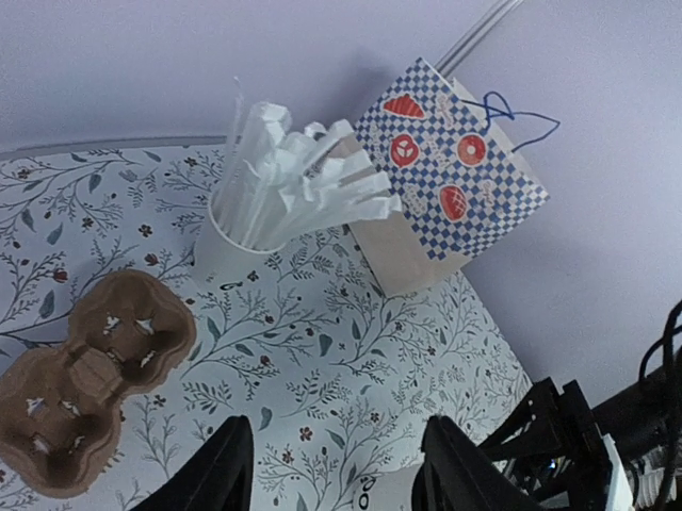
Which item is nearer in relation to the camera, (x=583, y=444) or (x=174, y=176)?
(x=583, y=444)

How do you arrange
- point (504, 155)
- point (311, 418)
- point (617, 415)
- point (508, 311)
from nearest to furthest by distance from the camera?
point (617, 415)
point (311, 418)
point (504, 155)
point (508, 311)

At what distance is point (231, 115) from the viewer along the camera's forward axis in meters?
0.544

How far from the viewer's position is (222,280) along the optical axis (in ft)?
1.206

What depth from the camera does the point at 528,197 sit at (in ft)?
1.379

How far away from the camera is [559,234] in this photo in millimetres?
669

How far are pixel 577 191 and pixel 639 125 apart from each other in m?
0.199

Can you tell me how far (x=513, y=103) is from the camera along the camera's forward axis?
2.243 ft

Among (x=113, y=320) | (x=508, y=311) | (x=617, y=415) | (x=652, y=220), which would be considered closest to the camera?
(x=617, y=415)

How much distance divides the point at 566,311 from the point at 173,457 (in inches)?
30.29

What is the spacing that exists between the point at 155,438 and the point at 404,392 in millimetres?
334

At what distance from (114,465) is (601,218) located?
85.4cm

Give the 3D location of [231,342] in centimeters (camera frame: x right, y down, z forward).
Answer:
(-11.5, 10.0, 37.4)

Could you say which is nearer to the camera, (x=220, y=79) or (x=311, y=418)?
(x=311, y=418)

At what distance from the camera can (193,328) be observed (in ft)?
1.009

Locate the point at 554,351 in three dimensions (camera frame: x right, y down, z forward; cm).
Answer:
(49.4, 23.2, 70.6)

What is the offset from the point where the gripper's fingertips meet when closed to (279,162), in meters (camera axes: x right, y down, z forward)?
(-0.037, -0.107, 0.127)

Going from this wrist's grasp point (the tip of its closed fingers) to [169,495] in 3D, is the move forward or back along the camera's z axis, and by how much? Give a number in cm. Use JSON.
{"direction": "back", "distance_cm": 4.0}

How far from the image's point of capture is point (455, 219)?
48.4cm

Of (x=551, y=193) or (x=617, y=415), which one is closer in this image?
(x=617, y=415)

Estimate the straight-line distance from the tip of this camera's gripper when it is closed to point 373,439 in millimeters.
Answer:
362

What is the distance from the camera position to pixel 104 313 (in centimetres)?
28.2

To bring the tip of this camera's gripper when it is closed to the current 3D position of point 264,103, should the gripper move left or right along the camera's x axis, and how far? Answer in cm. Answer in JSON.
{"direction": "left", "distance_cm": 4.8}

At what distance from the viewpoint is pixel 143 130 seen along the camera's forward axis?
45.6 centimetres

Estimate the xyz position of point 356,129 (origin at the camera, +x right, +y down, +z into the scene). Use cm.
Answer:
(3.1, -20.5, 59.2)

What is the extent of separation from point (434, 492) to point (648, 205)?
0.756 metres

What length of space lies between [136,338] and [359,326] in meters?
0.298
